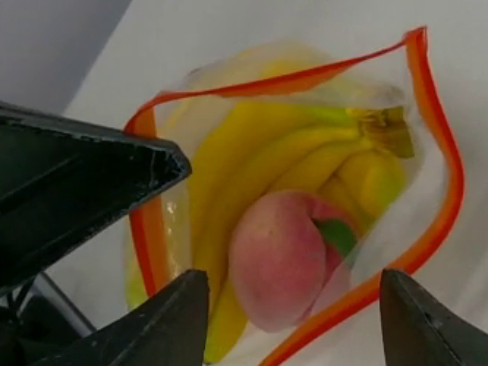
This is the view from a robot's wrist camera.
Q1. How much is the width of the peach?
[A] 5.5 centimeters
[B] 3.7 centimeters
[C] 8.3 centimeters
[D] 2.5 centimeters
A1. A

Q2. What depth does the camera see the peach at?
[A] 50.3 centimeters
[B] 16.1 centimeters
[C] 9.1 centimeters
[D] 28.4 centimeters
A2. D

